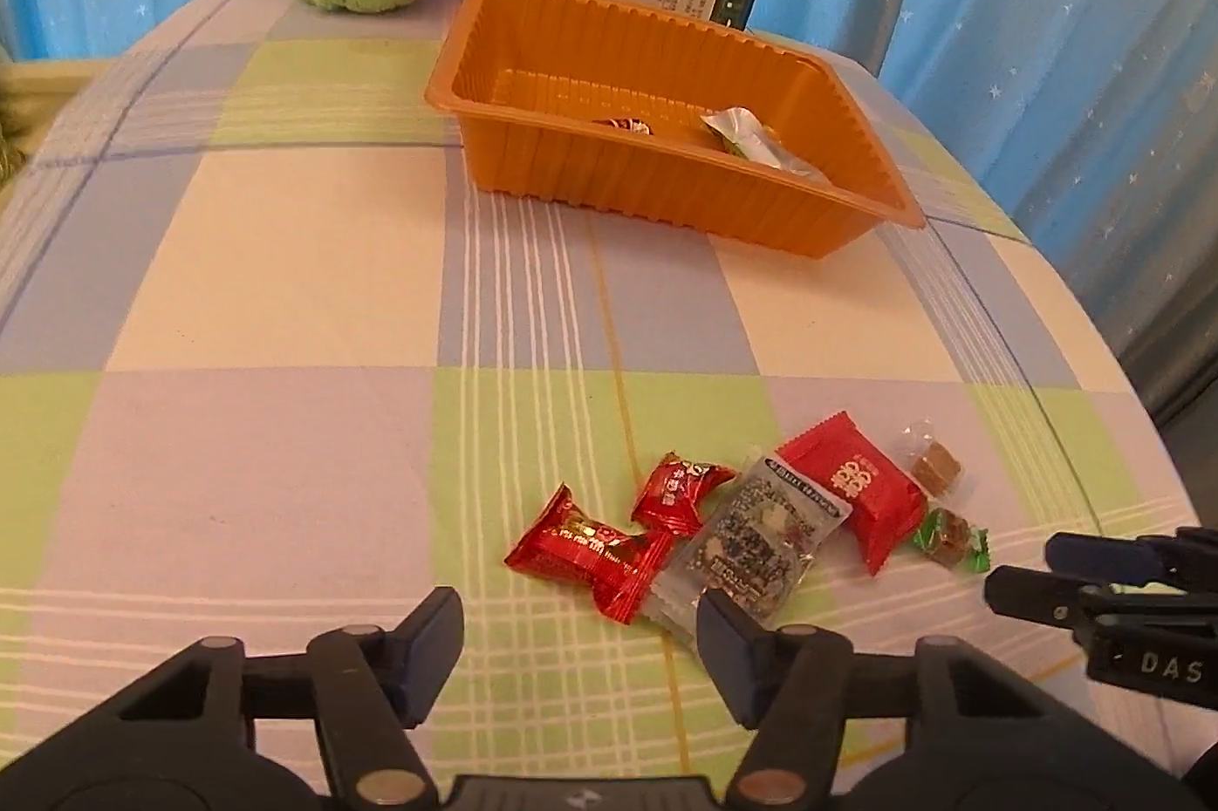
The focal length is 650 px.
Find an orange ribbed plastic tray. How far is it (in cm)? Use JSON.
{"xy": [534, 62], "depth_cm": 40.9}
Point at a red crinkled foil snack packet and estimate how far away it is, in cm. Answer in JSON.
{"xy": [567, 546], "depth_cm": 20.6}
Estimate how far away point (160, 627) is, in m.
0.172
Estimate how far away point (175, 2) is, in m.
0.728
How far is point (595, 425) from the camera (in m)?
0.258
